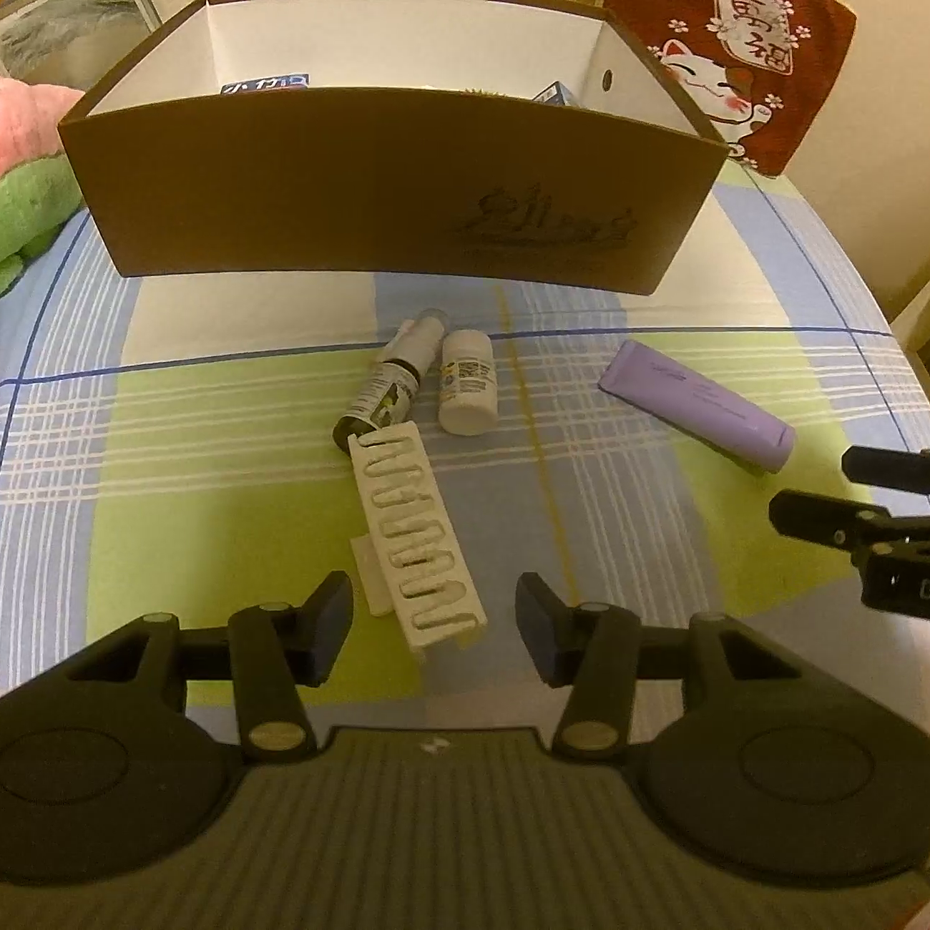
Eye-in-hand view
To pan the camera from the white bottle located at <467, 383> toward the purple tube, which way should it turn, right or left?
Right
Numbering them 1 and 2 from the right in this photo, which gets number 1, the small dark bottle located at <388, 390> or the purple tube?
The purple tube
